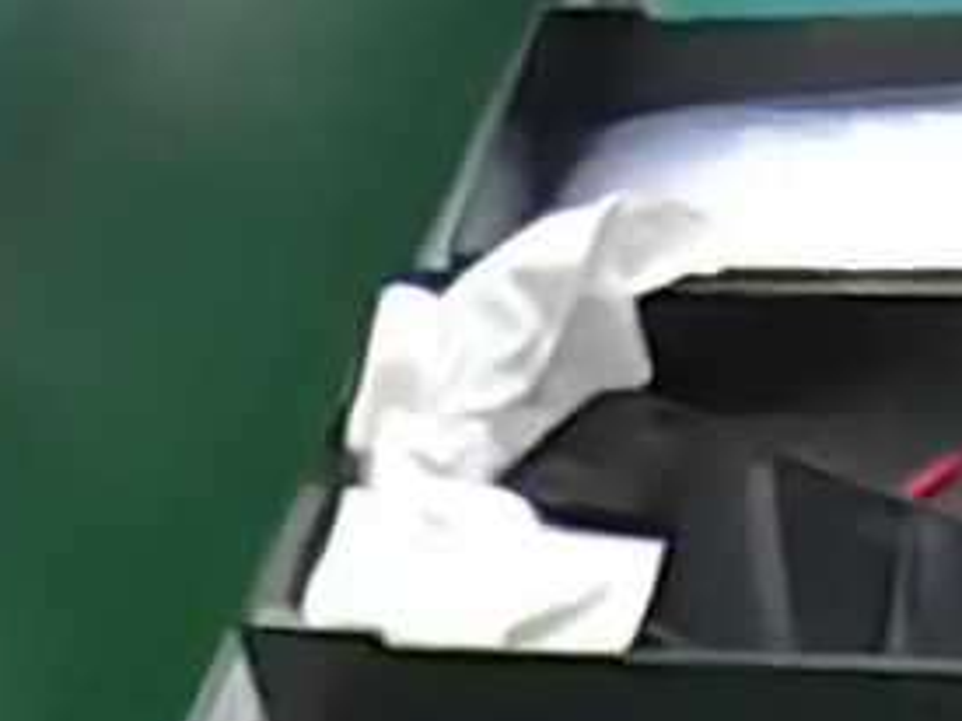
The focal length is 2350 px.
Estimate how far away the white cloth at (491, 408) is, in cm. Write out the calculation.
Edges: (612, 193), (612, 656)
True size ≈ 12.6 cm
Size in the image = 656 - 193 = 463 px
Distance from the camera = focal length · true size / size in the image = 2350 · 12.6 / 463 = 64.0 cm
